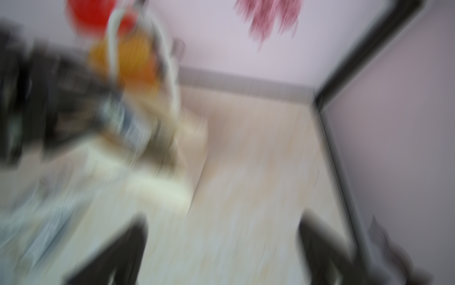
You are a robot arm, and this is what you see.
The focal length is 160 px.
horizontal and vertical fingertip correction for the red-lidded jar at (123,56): left: 8.0 inches, up: 3.1 inches
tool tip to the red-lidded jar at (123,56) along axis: 11.5 inches
